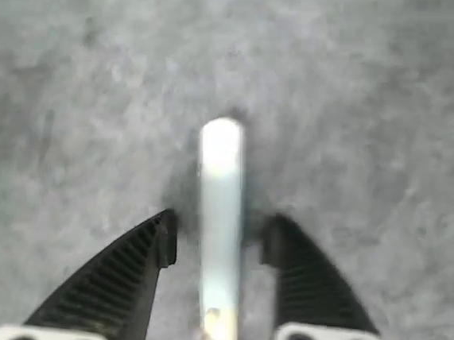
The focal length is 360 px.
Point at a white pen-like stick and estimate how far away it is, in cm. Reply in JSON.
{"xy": [222, 164], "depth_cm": 10.9}
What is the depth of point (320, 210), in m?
0.12
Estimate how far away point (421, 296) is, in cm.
13.1
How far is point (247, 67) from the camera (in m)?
0.10
